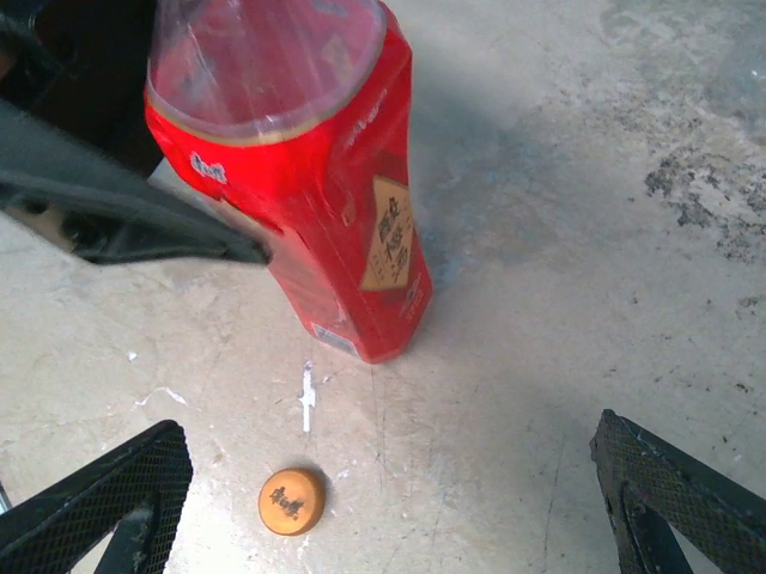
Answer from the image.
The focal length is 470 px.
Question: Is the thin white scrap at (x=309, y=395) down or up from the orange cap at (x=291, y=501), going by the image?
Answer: Up

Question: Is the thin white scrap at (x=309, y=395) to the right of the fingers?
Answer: No

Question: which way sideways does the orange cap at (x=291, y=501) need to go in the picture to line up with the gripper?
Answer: Right

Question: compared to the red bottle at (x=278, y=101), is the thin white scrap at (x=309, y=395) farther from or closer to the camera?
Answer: Farther

